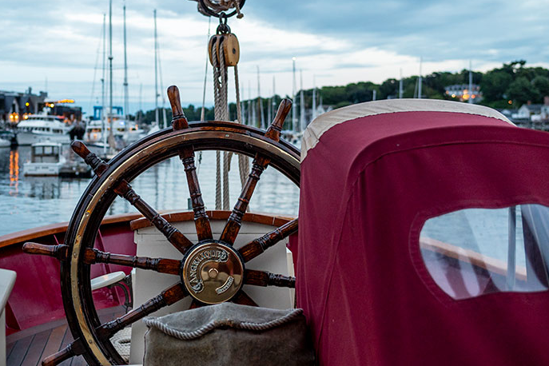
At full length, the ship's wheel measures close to 1.13m.
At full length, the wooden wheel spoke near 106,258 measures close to 0.50m.
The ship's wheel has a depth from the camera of 2.36m.
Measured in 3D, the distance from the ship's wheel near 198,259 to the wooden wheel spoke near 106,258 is 0.30m.
